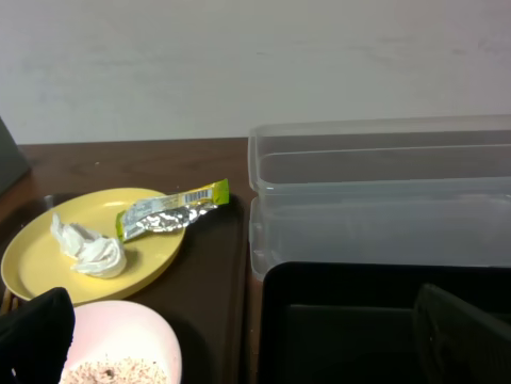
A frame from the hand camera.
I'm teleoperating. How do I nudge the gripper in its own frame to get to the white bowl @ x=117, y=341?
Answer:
left 8.9 cm, down 13.8 cm, forward 11.4 cm
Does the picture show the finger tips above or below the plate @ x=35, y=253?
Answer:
below
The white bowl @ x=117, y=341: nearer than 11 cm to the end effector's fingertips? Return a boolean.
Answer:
false
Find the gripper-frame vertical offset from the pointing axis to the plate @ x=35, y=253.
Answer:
down 13.9 cm
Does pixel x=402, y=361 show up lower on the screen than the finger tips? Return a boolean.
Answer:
true
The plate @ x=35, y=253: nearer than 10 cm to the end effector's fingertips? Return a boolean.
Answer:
false
